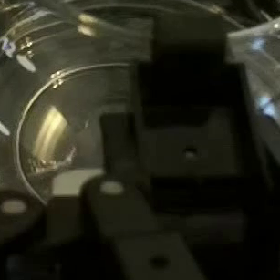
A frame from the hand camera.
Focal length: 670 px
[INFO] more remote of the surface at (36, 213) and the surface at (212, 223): the surface at (212, 223)
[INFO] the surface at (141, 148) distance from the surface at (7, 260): 1.9 in
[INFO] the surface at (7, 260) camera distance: 4.3 in
